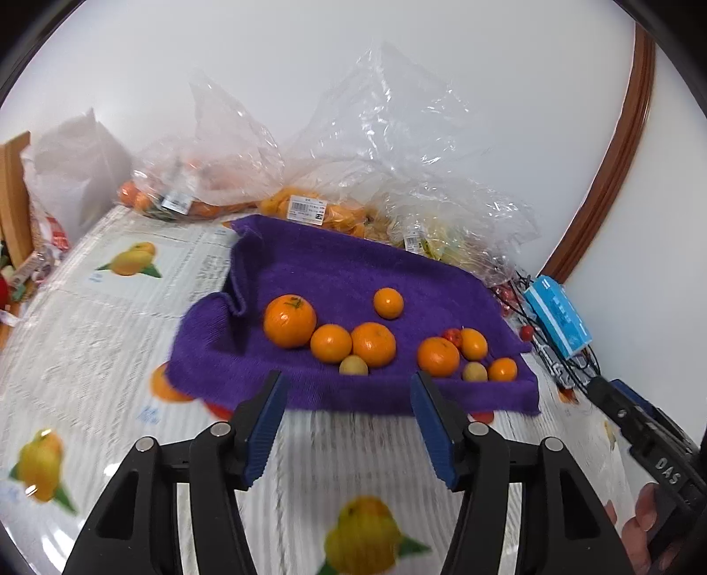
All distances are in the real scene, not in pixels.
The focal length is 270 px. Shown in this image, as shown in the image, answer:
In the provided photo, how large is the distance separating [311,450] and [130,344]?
0.17m

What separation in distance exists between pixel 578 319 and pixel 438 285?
291mm

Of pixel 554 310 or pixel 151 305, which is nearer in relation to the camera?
pixel 151 305

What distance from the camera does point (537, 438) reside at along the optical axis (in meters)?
0.24

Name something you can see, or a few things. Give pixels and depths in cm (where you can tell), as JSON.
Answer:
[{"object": "small yellowish fruit", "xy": [354, 366], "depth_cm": 21.0}, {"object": "big orange", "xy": [290, 321], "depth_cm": 20.6}, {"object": "purple towel", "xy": [335, 270], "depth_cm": 33.4}, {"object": "table", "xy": [88, 354]}]

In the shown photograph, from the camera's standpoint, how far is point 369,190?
366 millimetres

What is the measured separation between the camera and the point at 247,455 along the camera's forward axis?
0.07 meters

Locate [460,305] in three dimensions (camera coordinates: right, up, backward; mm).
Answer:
(161, 2, -371)

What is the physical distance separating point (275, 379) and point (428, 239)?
1.099ft

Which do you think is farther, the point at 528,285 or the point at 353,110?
the point at 528,285

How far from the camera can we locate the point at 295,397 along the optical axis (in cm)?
18.0

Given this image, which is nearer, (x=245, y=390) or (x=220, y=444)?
(x=220, y=444)

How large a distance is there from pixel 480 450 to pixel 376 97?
0.33 m

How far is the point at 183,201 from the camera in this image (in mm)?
279

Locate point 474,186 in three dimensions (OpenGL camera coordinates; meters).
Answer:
(0.147, 0.142, -0.271)

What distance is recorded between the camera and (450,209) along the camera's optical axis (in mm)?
335

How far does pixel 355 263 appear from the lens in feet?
1.15

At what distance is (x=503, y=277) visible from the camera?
0.37 meters
